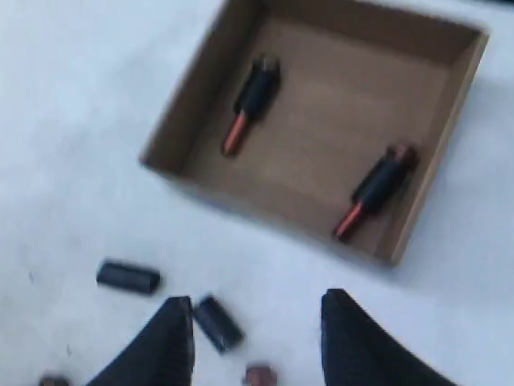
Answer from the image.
<question>How wide is the sleeve at (218, 324), so I know how far to open the claw in centimeters?</question>
<answer>1.7cm</answer>
<question>From this vantage point, how far off is the sleeve at (218, 324) in centimeters?</question>
<answer>23.8cm</answer>
<question>Give me the direct distance from the sleeve at (218, 324) to the box at (194, 87). [centimeters]</question>
<answer>13.1cm</answer>
<question>how long is the thing, the sleeve at (218, 324)
[centimeters]</question>
<answer>2.9cm</answer>
